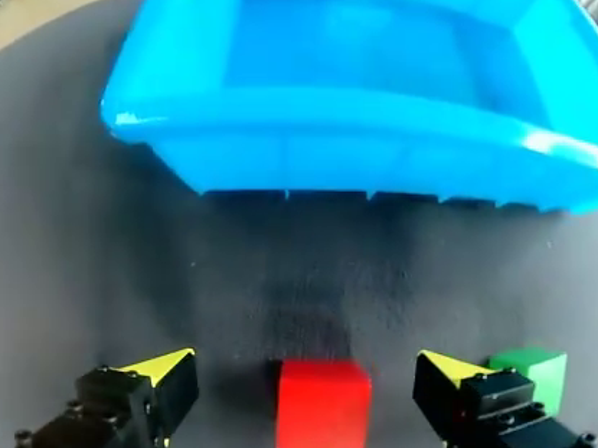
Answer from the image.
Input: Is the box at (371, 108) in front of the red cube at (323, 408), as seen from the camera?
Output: yes
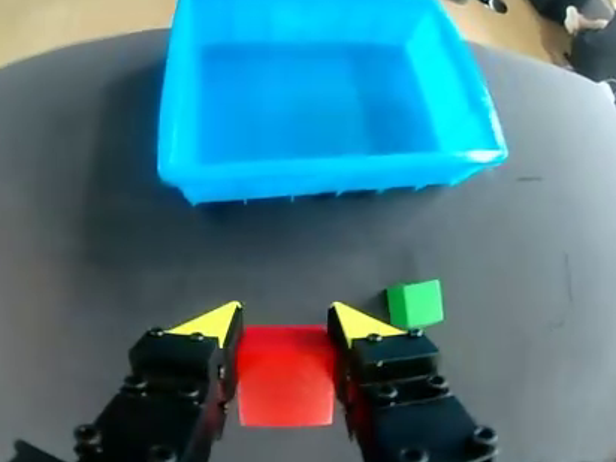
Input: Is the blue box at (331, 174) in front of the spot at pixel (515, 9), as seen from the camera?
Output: yes
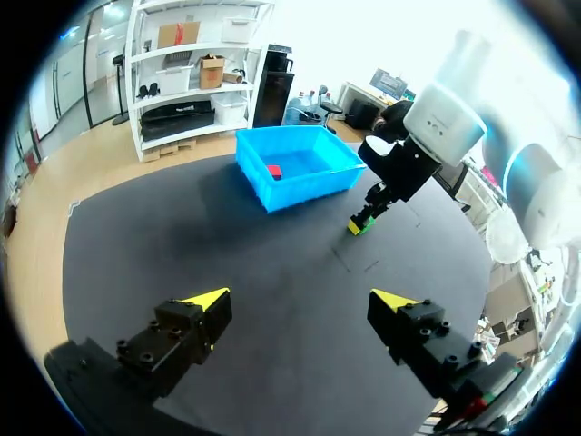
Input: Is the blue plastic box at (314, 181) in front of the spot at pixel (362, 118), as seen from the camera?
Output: yes
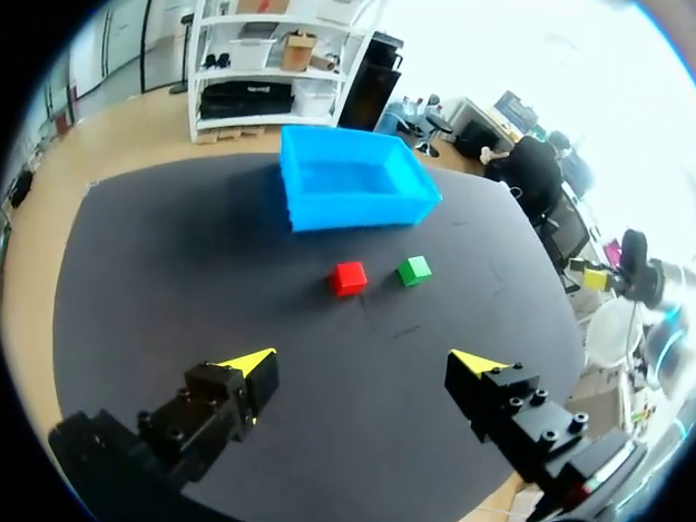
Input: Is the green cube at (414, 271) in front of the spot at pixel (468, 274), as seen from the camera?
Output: yes
